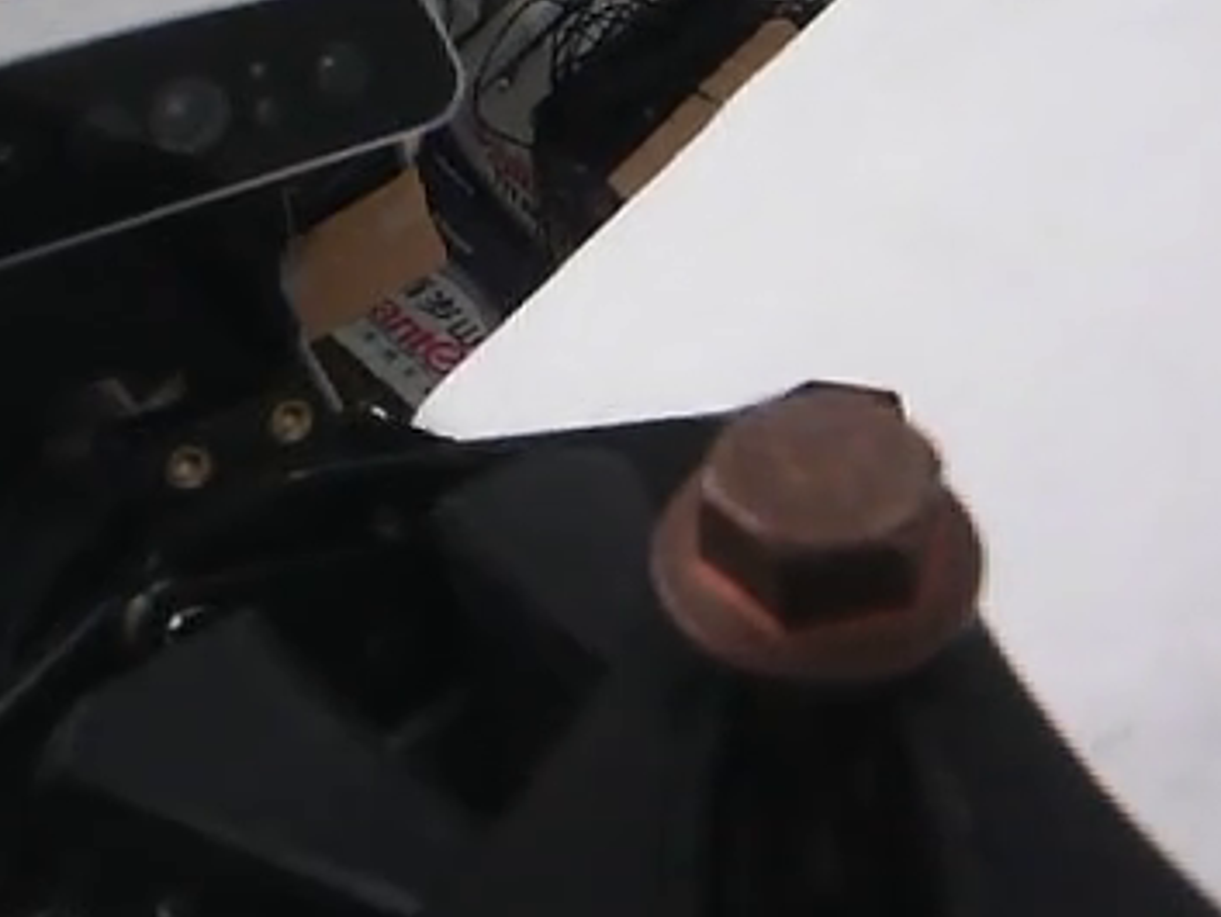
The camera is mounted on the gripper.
The copper bolt at pixel (818, 555) lies at roughly 10.0 cm from the camera.
The real width of the copper bolt at pixel (818, 555) is roughly 1.8 cm.
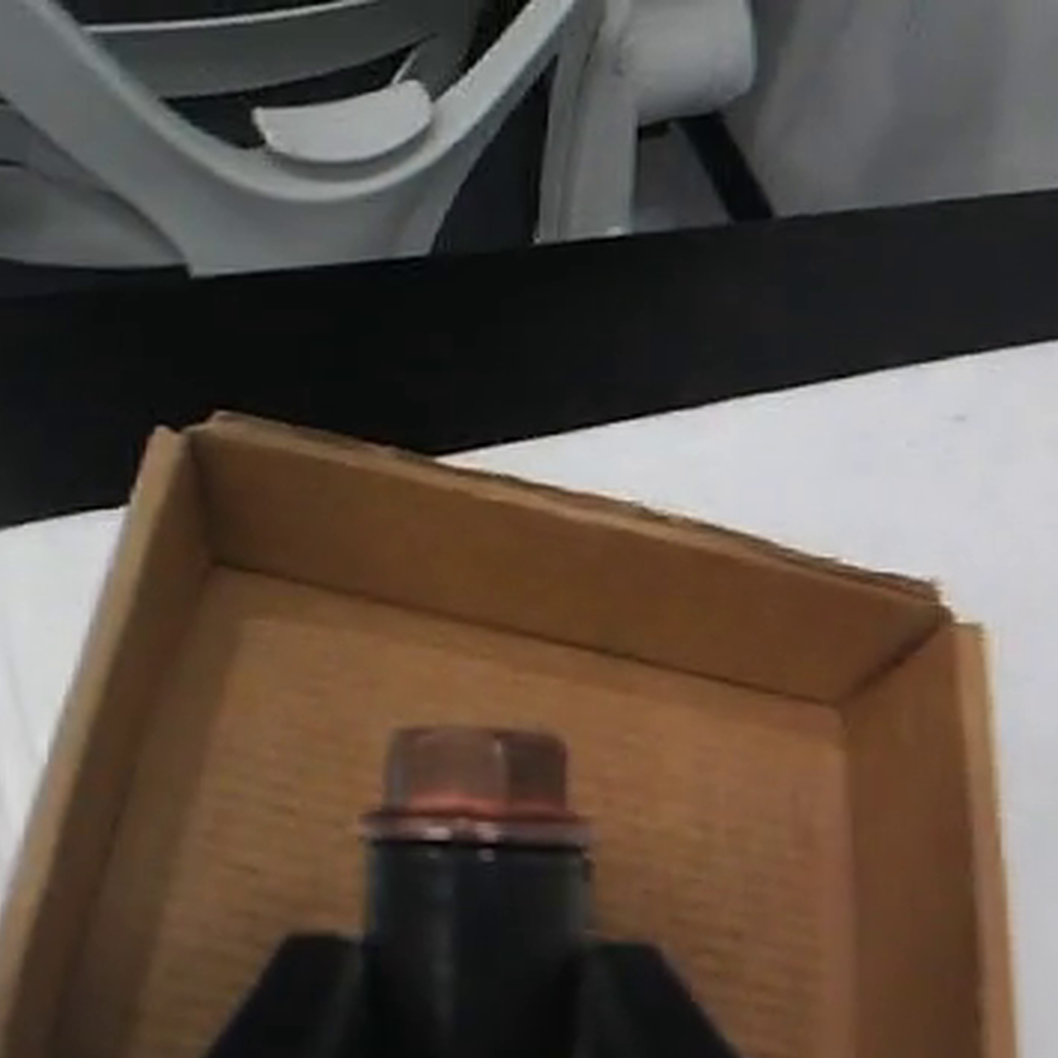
The copper bolt at pixel (463, 782) lies at roughly 11.3 cm from the camera.
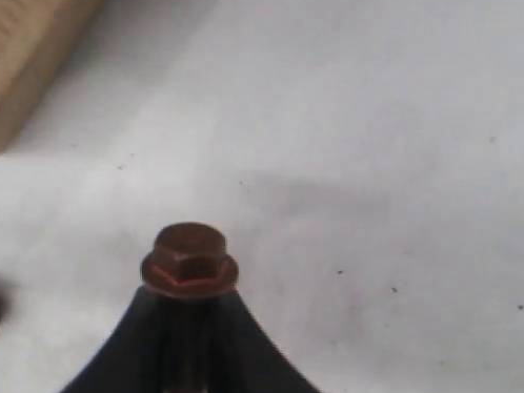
The bolt at pixel (189, 266) lies at roughly 10.0 cm from the camera.
